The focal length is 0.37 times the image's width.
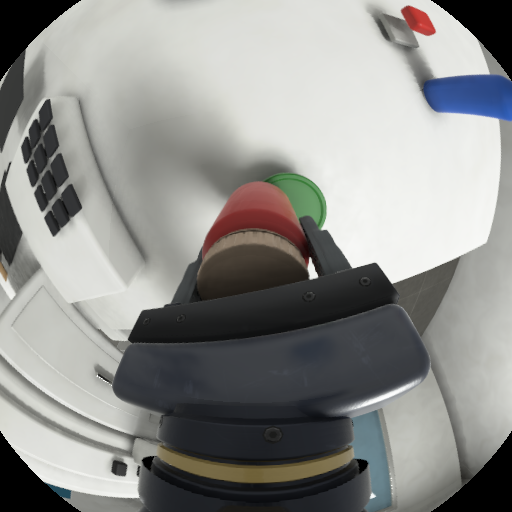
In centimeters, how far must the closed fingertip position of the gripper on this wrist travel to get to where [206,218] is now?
15.3

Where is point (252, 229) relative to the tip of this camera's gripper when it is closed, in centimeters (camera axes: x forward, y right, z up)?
(-5.8, -0.4, 0.0)

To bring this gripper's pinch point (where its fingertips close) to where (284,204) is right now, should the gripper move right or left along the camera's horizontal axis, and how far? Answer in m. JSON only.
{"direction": "right", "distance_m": 0.020}

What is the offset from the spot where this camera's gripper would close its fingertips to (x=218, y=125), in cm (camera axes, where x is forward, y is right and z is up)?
(4.8, -5.2, 15.9)

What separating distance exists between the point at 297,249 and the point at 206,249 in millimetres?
57

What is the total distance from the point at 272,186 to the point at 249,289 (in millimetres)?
118

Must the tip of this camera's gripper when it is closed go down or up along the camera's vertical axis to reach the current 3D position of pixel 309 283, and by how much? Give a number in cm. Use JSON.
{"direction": "down", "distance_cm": 2.4}

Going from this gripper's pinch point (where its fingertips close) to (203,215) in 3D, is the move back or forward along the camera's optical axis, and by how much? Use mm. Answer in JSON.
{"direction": "forward", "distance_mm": 121}

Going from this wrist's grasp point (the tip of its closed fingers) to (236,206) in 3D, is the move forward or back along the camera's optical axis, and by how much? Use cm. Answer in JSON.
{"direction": "back", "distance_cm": 3.5}

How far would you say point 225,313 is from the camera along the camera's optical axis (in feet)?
0.214

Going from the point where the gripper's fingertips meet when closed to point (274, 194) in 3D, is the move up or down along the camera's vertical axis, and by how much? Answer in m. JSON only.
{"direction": "up", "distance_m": 0.037}

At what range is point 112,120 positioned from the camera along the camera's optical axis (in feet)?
0.586

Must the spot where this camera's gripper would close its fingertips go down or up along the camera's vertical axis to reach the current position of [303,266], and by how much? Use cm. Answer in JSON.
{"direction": "down", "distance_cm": 2.0}

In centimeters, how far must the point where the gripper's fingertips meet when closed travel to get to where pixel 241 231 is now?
5.8

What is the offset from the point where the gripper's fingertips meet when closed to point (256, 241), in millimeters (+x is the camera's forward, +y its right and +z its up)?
(-67, -1, -7)

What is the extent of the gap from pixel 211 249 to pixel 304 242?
0.189 feet

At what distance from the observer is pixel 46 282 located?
0.339 m

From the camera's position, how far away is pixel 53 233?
0.571 ft

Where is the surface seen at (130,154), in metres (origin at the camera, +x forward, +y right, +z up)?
(0.216, -0.196, 0.159)

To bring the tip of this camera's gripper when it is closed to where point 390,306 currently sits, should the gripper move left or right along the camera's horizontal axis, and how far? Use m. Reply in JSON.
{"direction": "right", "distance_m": 0.039}
